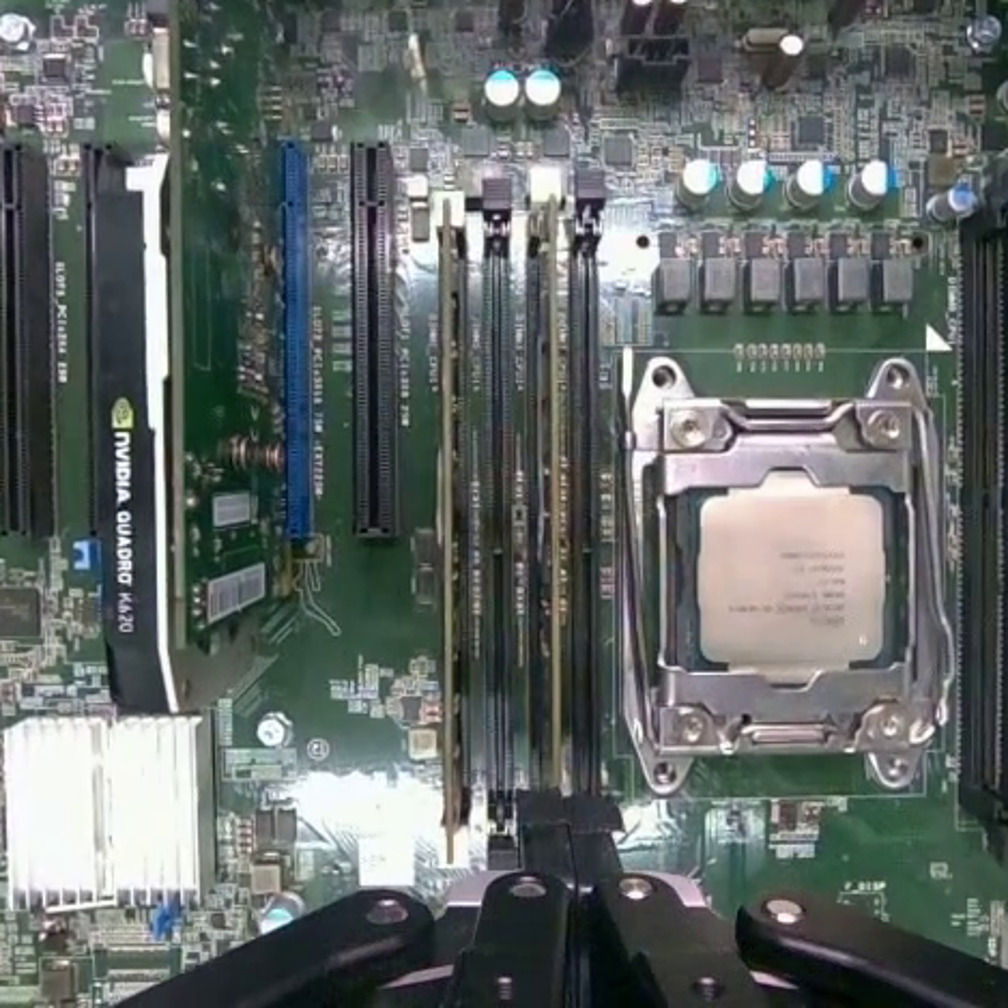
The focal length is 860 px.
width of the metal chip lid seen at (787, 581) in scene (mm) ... 44
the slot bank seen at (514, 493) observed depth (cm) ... 20
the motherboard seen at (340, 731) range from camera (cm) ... 20
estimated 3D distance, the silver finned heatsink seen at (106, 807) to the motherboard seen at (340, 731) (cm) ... 5
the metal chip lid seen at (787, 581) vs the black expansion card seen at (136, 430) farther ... metal chip lid
